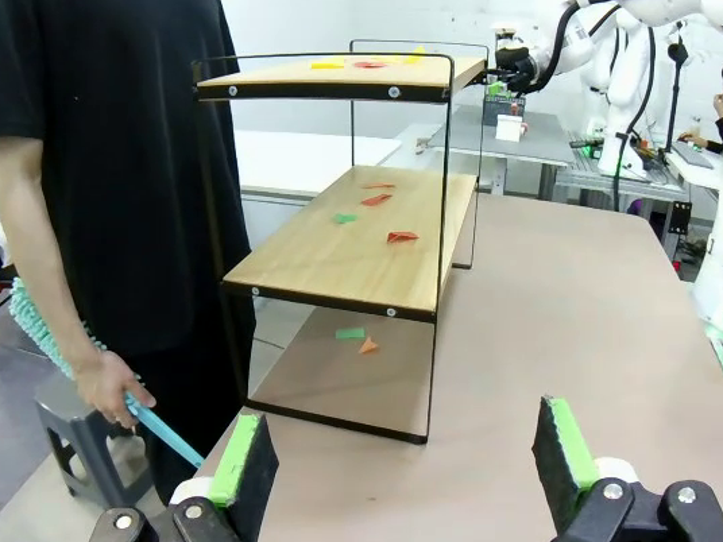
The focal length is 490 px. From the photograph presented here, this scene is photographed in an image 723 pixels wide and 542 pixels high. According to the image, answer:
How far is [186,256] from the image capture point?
646mm

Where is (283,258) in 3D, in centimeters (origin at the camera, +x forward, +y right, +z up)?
(48.3, -7.7, 1.3)

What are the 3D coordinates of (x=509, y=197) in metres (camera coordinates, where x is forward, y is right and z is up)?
(1.119, 0.350, 0.175)

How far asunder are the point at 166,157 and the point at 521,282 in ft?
1.84

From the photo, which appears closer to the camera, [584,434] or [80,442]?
[584,434]

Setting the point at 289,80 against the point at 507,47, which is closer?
the point at 289,80

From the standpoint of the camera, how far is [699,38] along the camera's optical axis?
2464mm

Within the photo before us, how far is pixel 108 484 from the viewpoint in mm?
1095

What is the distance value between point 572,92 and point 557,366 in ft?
9.75

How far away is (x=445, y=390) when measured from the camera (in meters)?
0.54

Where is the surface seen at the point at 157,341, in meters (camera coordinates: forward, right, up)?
(0.639, -0.285, -0.098)

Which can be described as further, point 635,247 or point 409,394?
point 635,247

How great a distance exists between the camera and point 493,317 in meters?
0.68

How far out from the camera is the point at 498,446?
0.47 metres

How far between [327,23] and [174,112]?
268.5 centimetres

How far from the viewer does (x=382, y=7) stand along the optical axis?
3.00 m

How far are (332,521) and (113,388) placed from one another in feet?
1.25

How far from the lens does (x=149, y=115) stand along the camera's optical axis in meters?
0.53

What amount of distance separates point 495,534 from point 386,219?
363 mm

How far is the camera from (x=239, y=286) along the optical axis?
17.49 inches

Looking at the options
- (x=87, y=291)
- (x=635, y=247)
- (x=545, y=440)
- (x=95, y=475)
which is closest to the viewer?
(x=545, y=440)

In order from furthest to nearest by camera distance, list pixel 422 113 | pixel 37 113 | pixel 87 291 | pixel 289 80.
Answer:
1. pixel 422 113
2. pixel 87 291
3. pixel 37 113
4. pixel 289 80

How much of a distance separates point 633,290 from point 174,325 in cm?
72.6
